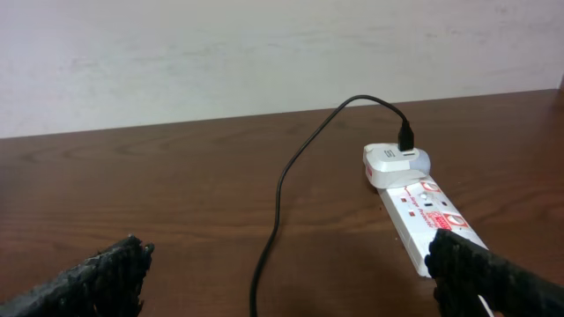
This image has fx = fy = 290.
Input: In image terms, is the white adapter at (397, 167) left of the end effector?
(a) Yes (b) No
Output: (b)
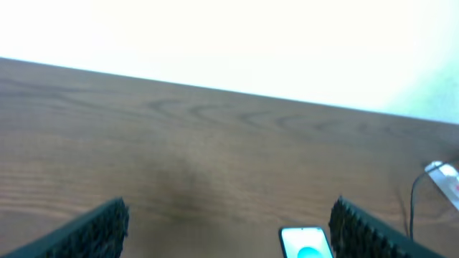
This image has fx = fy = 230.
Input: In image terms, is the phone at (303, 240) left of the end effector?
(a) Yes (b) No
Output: (b)
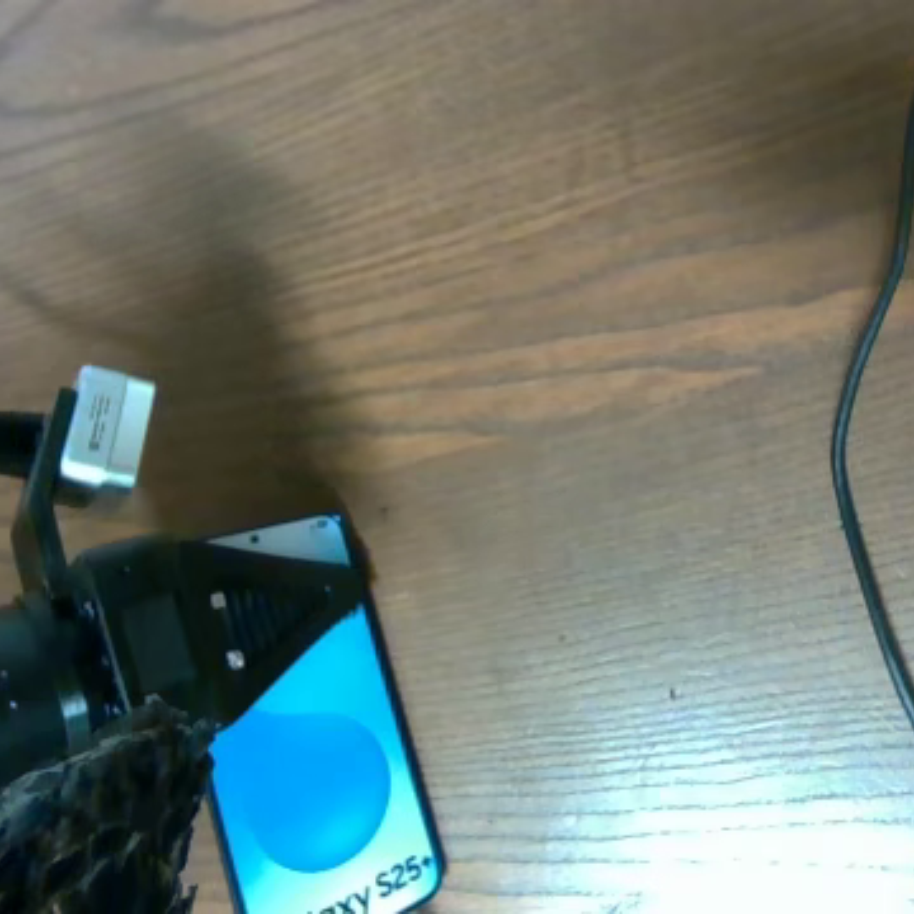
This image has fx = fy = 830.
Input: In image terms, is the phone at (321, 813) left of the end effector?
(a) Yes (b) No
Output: (a)
